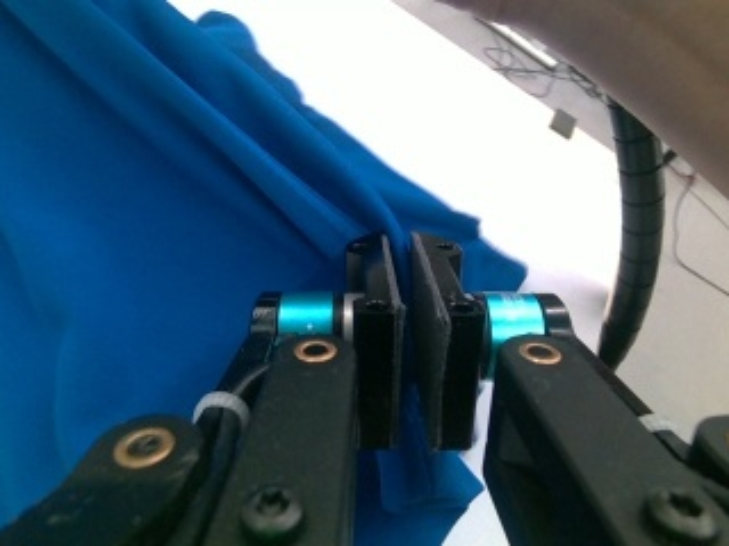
1. Please tell me the depth of the point at (520, 71) as seen from the camera. Measure in metres. Round it. Tell me briefly.
Around 2.11 metres.
2. Which would the camera see as farther away: the point at (199, 308) or the point at (547, 219)? Tell me briefly.
Looks like the point at (547, 219).
3. what depth is the point at (502, 62) at
Measure in metres. Round it. Answer in a sentence.
Its depth is about 2.12 metres.
4. Which object lies further away from the lens, the point at (452, 299) or the point at (392, 139)? Tell me briefly.
Looks like the point at (392, 139).
5. How far is the point at (468, 315) from where the picture was taken, in metres? Round it. Answer in a sentence.
I'd estimate 0.08 metres.
